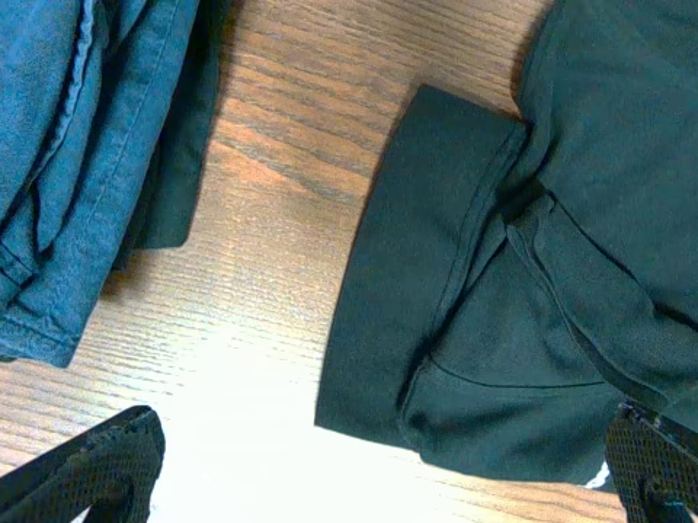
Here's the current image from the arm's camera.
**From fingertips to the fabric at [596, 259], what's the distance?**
I estimate 24.9 centimeters.

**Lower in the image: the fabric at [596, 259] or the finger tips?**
In the image, the finger tips appear lower than the fabric at [596, 259].

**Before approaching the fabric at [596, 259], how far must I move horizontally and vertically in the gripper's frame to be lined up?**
You'd move 13.4 centimeters to the right and 5.9 centimeters down.

